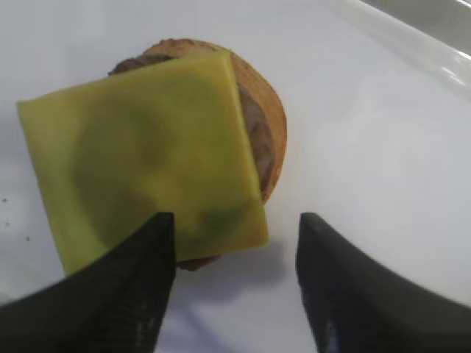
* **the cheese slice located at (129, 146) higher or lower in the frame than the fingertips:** higher
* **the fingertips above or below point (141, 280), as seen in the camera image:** above
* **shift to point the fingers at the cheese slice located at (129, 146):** 4 cm to the left / 2 cm up
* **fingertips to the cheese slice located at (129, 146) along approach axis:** 4 cm
